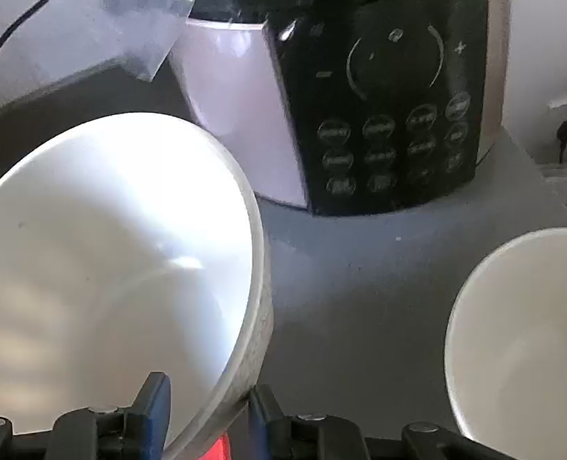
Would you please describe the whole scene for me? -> A large white bowl is tilted at the left, next to the black fingers of a gripper, and part of another white bowl shows at the right edge. Behind them stands a kitchen appliance, probably a rice cooker, with a black control panel of round buttons.
Please compute the straight-line distance between the spot at (438,48) and the black rice cooker at pixel (389,84). Tell me briefly. -> Approximately 1.3 inches.
Range to the spot at (398,374)? Answer in a sentence. -> The spot at (398,374) sits about 12.0 inches away.
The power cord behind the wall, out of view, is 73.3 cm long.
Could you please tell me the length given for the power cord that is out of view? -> 73.3 cm
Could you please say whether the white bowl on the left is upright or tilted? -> The bowl on the left is tilted.
Which object has the greater depth, the spot at (13,246) or the black rice cooker at pixel (389,84)? Tell me briefly. -> the black rice cooker at pixel (389,84)
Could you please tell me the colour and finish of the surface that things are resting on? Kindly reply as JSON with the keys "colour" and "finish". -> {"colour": "dark grey", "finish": "smooth"}
I'd like to know the distance between the spot at (99,210) and the spot at (398,374). Tell me briefly. -> Approximately 8.1 inches.
